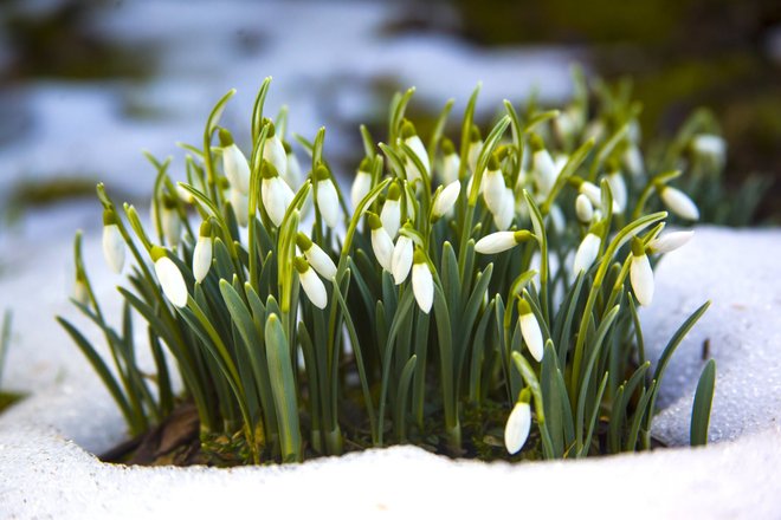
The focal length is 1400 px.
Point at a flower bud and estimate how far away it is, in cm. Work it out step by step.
Pixel: (113, 241)
Edge pixels: (108, 209), (117, 272)
Size in the image = sqrt((117 - 108)^2 + (272 - 209)^2) = 64 px
True size ≈ 2.3 cm
Depth = focal length * true size / size in the image = 1400 * 2.3 / 64 = 50.3 cm
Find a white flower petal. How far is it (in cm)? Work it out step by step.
Pixel: (517, 428)
Edge pixels: (510, 454), (524, 403)
Size in the image = sqrt((524 - 510)^2 + (454 - 403)^2) = 53 px
True size ≈ 1.7 cm
Depth = focal length * true size / size in the image = 1400 * 1.7 / 53 = 44.9 cm
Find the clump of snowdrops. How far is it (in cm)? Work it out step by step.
Pixel: (399, 287)
Edge pixels: (63, 320), (702, 306)
Size in the image = sqrt((702 - 63)^2 + (320 - 306)^2) = 639 px
True size ≈ 23.5 cm
Depth = focal length * true size / size in the image = 1400 * 23.5 / 639 = 51.5 cm
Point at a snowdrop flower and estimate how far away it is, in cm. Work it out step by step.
Pixel: (640, 273)
Edge pixels: (636, 238), (645, 305)
Size in the image = sqrt((645 - 636)^2 + (305 - 238)^2) = 68 px
True size ≈ 2.3 cm
Depth = focal length * true size / size in the image = 1400 * 2.3 / 68 = 47.4 cm
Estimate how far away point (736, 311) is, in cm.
57.4
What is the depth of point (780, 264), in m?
0.62
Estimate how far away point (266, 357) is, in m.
0.49
